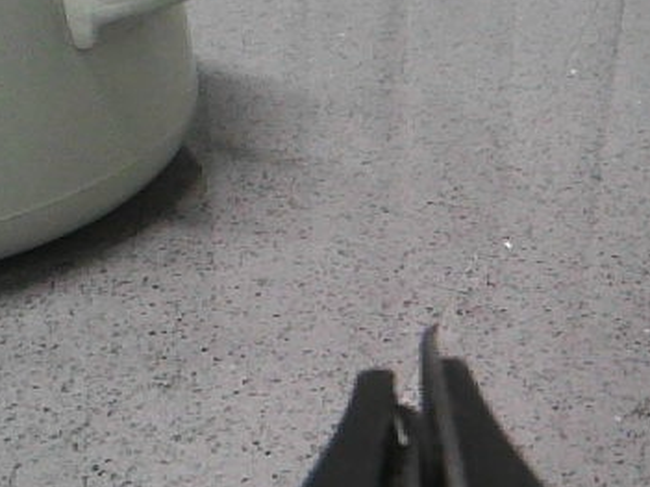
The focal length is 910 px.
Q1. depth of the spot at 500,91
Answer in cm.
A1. Approximately 54.5 cm.

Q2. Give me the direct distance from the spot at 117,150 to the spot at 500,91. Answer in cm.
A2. The distance is about 25.0 cm.

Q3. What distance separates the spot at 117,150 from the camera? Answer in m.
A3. About 0.399 m from the camera.

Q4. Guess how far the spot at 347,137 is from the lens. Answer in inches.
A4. Roughly 19.7 in from the viewpoint.

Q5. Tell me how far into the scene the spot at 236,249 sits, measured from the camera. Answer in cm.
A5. 41.8 cm, roughly.

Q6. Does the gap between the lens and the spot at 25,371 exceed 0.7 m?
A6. No.

